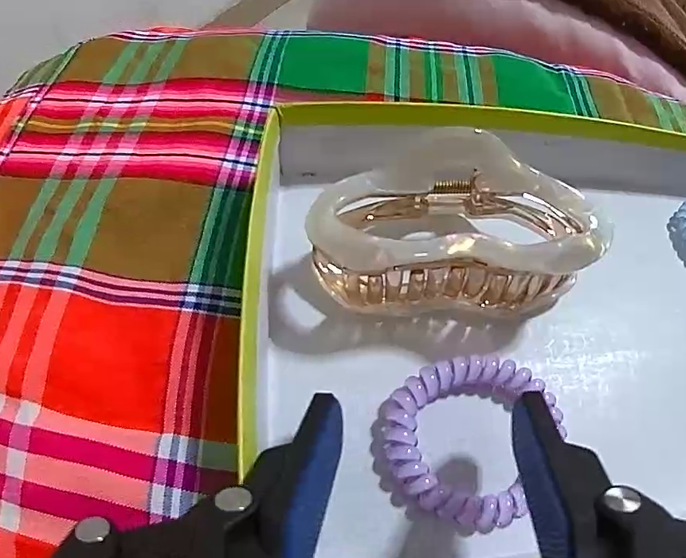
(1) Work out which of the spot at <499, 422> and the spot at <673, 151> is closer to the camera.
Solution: spot at <499, 422>
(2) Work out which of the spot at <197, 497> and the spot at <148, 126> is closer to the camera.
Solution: spot at <197, 497>
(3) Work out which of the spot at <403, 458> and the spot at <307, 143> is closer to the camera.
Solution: spot at <403, 458>
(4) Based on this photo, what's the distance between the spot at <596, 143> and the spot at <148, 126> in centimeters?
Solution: 19.5
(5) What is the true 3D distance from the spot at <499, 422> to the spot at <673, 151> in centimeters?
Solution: 15.0
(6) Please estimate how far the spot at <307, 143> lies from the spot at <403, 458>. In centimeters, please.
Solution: 11.5
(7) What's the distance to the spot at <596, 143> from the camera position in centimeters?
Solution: 17.9
